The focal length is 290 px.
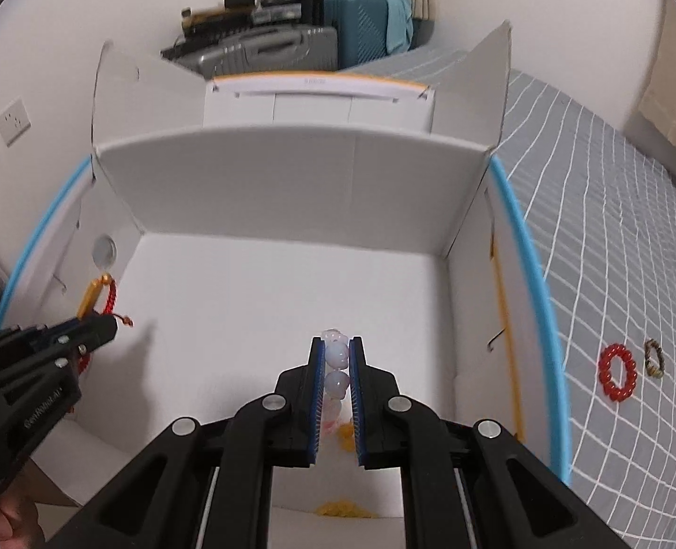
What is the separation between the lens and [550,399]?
3.30 inches

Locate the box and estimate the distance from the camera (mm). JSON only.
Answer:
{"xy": [294, 181], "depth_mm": 206}

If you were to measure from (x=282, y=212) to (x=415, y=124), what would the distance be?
25.4cm

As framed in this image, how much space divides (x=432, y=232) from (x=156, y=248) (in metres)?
0.272

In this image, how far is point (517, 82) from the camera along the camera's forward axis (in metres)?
0.651

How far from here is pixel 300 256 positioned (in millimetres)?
256

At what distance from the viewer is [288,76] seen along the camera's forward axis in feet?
1.121

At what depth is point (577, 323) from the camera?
0.731 ft

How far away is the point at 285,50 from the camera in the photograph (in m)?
0.546

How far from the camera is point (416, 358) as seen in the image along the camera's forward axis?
0.206 meters

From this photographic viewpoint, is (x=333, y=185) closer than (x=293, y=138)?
No

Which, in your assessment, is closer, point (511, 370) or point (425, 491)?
point (425, 491)

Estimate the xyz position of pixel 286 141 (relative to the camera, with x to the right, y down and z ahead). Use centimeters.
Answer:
(-3.4, -8.9, 17.7)

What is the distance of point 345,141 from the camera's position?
0.174 meters

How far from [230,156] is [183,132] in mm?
43

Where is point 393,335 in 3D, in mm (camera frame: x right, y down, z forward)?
(42, 46, 217)

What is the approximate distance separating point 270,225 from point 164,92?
23.8 cm

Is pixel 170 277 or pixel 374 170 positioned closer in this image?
pixel 374 170
